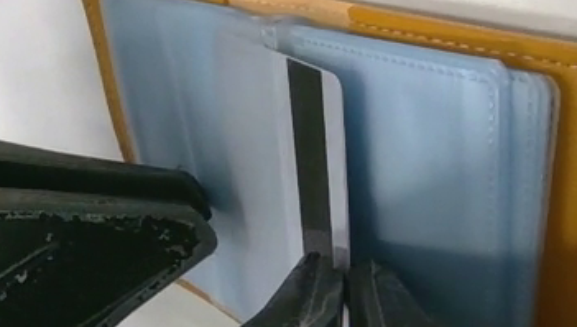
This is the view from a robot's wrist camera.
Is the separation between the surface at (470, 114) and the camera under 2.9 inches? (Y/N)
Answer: N
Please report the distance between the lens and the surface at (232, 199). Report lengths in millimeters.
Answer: Around 188 millimeters
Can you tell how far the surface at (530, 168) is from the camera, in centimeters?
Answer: Around 11.3 centimeters
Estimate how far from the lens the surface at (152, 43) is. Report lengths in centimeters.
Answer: Around 19.8 centimeters
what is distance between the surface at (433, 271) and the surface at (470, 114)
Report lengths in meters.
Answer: Around 0.034 meters
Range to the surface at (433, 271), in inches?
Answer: Around 5.4 inches
